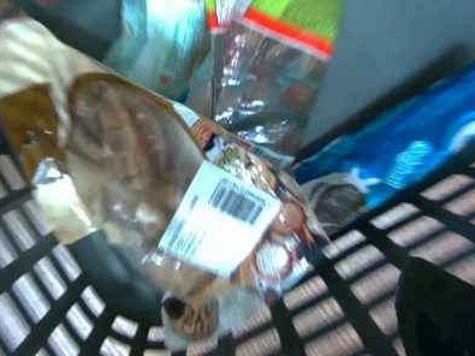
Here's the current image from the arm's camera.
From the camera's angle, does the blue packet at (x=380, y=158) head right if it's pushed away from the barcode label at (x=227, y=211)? yes
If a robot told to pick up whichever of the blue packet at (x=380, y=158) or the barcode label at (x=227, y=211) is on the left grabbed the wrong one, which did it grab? the blue packet
